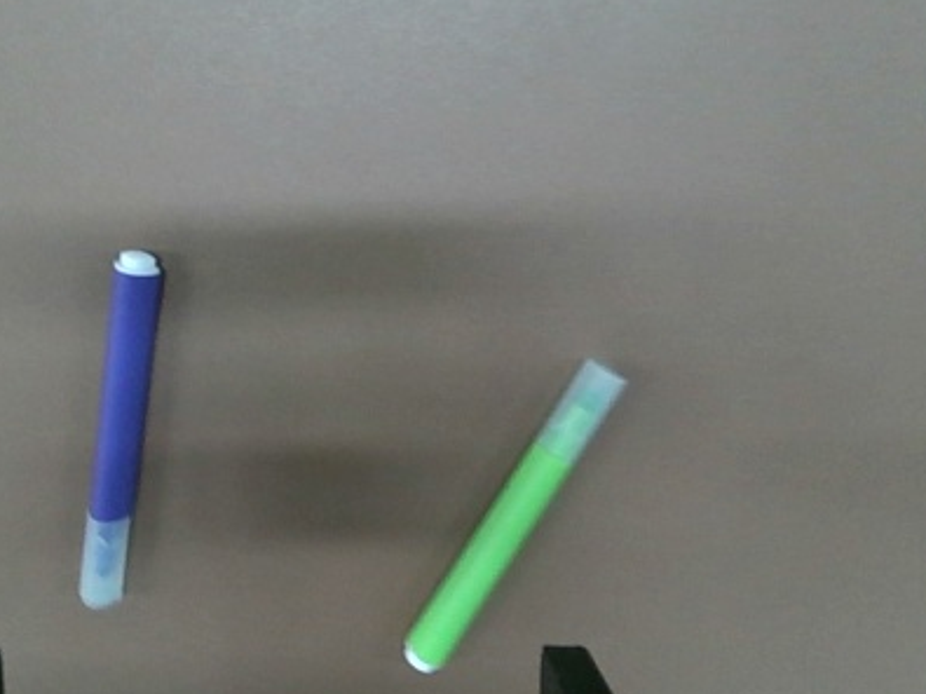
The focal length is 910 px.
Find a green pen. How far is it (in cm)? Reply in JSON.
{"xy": [528, 491], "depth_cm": 31.9}
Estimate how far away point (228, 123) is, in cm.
29.9
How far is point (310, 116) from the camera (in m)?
0.297
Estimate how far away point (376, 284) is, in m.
0.310
